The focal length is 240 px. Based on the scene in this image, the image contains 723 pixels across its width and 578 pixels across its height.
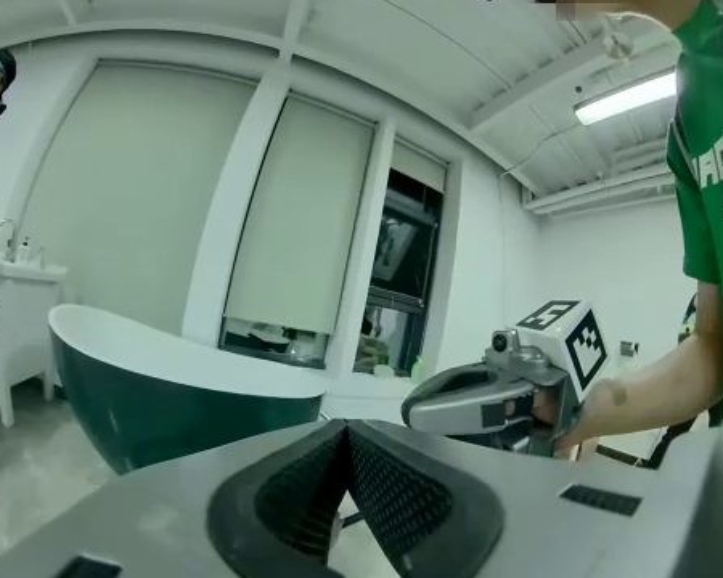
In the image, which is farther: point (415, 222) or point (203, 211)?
point (415, 222)

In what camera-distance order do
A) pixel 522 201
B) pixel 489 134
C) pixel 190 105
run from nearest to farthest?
pixel 190 105, pixel 489 134, pixel 522 201

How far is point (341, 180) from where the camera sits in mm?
1772

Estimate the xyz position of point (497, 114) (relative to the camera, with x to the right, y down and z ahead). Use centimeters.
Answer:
(110.5, -140.4, 161.8)

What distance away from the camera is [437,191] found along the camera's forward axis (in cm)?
221.5

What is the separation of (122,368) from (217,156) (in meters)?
1.483

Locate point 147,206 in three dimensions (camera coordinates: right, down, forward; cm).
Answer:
(-135.0, -55.4, 118.5)

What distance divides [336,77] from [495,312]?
2429 mm

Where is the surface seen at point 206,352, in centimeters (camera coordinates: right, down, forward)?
(-79.9, 32.5, 108.7)

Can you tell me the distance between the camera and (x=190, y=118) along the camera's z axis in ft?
4.254

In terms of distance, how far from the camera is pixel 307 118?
167.3 cm

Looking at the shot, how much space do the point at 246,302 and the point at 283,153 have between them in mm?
1102

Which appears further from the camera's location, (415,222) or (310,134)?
(415,222)

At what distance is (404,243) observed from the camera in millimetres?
2123

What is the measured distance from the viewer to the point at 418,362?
1.910 meters

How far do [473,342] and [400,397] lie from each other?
832 millimetres

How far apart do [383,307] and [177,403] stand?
1.615 metres

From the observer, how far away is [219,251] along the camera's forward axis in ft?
4.148

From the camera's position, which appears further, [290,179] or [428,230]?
[428,230]

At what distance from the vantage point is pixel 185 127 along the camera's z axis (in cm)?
128.6

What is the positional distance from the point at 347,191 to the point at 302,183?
34.5 centimetres

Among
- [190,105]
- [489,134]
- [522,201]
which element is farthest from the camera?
[522,201]

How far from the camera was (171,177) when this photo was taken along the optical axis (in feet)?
4.117
